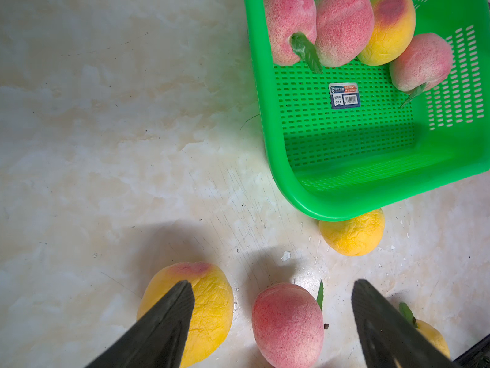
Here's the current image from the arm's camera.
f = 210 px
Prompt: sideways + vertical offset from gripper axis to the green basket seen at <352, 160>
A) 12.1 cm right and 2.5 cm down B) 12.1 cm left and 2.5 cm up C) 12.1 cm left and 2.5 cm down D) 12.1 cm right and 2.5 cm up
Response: A

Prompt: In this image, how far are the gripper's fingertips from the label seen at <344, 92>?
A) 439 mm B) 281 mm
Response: B

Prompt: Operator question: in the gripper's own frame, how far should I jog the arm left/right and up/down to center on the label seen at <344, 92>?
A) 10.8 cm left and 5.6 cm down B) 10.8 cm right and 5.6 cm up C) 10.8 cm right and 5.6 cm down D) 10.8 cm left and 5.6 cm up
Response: B

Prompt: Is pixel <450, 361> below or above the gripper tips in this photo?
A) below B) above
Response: A

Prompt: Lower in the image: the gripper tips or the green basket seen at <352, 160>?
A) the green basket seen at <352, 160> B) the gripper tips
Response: B

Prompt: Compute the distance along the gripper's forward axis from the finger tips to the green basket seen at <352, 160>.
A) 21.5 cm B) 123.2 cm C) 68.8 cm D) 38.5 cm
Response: A

